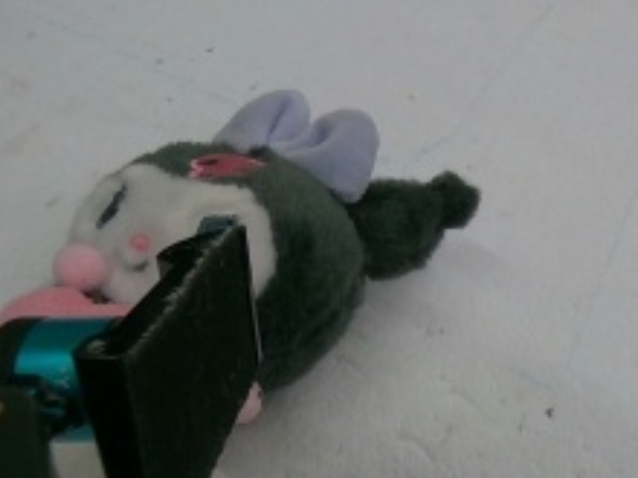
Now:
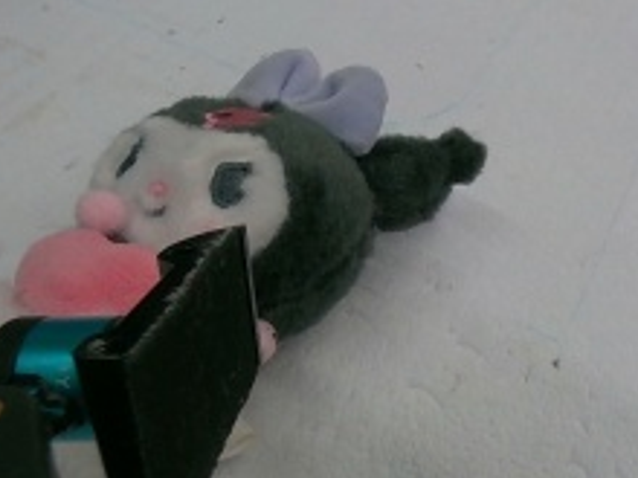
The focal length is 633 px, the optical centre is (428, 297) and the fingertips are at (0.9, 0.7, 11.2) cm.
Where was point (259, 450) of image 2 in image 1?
out of view
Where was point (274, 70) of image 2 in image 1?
[262, 113]
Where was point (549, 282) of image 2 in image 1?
[543, 326]
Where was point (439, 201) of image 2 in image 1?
[431, 248]
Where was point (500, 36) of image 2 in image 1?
[493, 67]
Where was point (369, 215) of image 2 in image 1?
[359, 265]
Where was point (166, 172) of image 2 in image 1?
[148, 225]
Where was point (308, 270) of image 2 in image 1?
[295, 327]
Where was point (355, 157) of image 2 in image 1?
[345, 205]
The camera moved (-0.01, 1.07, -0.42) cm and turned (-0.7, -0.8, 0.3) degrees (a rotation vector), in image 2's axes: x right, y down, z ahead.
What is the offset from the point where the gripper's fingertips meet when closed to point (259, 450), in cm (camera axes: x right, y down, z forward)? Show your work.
In image 1: out of view, so can't triangulate
Depth ≈ 15.3 cm
Right of the camera = (x - centre x) × depth / focal length = (259 - 428) × 15.3 / 633 = -4.1 cm
Down from the camera = (y - centre y) × depth / focal length = (450 - 297) × 15.3 / 633 = 3.7 cm
From the fingertips = (right, down, depth) - fingertips = (-4.1, 3.7, 15.3) - (0.9, 0.7, 11.2) = (-5.0, 3.0, 4.1) cm
Between the fingers? no
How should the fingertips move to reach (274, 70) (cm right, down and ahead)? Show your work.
In image 1: (262, 113)
Lens distortion: small
Without the rotation = (262, 113) rotated by (0.7, 0.8, -0.3) degrees = (270, 106)
Parallax in y = 106 - 70 = 36 px
Pixels from centre = 106 - 297 = -191 px
Depth = (focal length × move down - pixels from centre × move ahead) / parallax = (633 × 1.07 - (-191) × (-0.42)) / 36 = (677.31 - 80.22) / 36 = 597.09 / 36 = 16.6 cm
Right of the camera = (x - centre x) × depth / focal length = (274 - 428) × 16.6 / 633 = -4.0 cm
Down from the camera = (y - centre y) × depth / focal length = (70 - 297) × 16.6 / 633 = -6.0 cm
From the fingertips = (right, down, depth) - fingertips = (-4.0, -6.0, 16.6) - (0.9, 0.7, 11.2) = (-4.9, -6.7, 5.4) cm
Between the fingers? no
